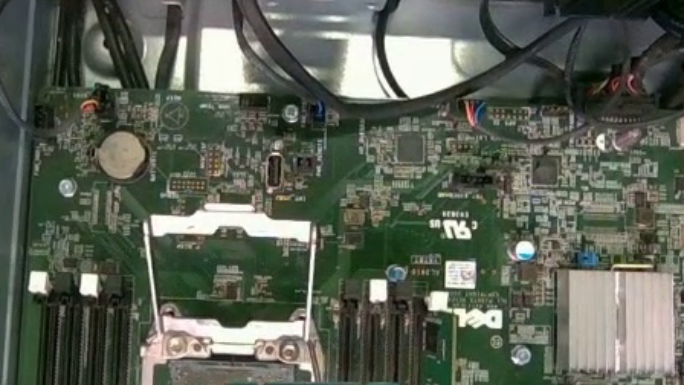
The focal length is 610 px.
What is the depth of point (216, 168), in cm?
26.0
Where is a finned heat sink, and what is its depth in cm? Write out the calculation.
Pixel: (616, 320)
Edge pixels: (558, 322), (675, 322)
Apparent span = 675 - 558 = 117 px
True span: about 4.7 cm
Distance from the camera = focal length * true span / apparent span = 610 * 4.7 / 117 = 24.5 cm
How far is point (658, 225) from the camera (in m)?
0.257
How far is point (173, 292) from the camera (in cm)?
25.6
